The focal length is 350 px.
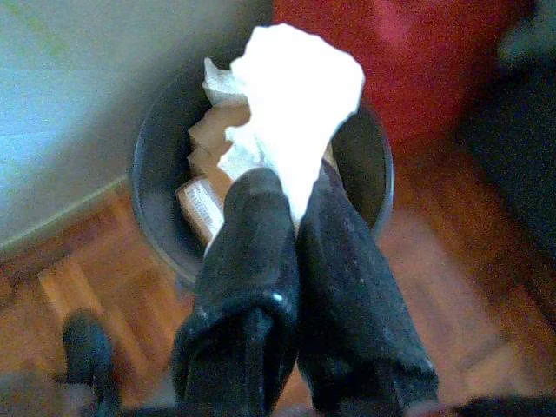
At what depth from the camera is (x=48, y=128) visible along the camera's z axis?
0.38 m

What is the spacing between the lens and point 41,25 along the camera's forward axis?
0.904ft

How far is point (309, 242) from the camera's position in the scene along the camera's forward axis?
6.2 cm

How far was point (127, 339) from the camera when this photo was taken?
620 mm

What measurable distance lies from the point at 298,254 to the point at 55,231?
0.66 meters

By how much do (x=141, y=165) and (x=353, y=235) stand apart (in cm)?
37.4

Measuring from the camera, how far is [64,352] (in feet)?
2.01

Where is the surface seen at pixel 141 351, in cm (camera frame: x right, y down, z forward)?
(-23.6, 26.1, 61.8)

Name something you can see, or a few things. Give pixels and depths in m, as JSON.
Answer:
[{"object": "white crumpled tissue", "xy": [292, 96], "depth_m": 0.081}]

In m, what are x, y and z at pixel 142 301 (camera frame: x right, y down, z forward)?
(-0.238, 0.177, 0.632)

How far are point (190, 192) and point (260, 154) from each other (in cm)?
41.3

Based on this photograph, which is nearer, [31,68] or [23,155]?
[31,68]

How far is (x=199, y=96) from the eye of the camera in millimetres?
434

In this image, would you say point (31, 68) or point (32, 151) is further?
point (32, 151)

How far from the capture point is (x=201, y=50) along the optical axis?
402 millimetres

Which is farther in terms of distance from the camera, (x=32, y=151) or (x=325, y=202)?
(x=32, y=151)

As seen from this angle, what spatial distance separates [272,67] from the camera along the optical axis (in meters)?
0.08

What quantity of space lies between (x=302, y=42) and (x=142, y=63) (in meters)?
0.34
